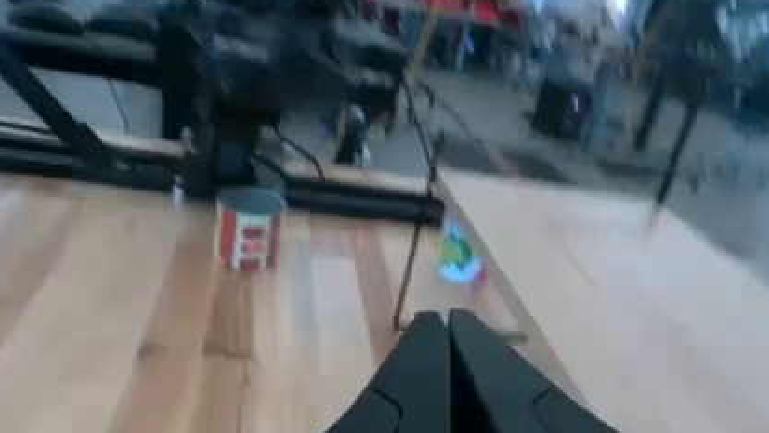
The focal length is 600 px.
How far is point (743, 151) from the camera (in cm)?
454.5
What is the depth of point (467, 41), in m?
4.541
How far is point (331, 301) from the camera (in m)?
0.545
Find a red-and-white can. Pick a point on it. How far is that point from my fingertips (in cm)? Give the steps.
Where the fingertips would meet: pixel (437, 341), depth ≈ 10.9 cm
Red-and-white can: pixel (251, 207), depth ≈ 55.5 cm
Forward = object depth - fingertip depth = 55.5 - 10.9 = 44.6 cm
Right of the fingertips ≈ -12.8 cm
Down from the fingertips ≈ -4.8 cm
Straight-line distance = √(forward² + right² + down²) = √(44.6² + (-12.8)² + (-4.8)²) = 46.6 cm
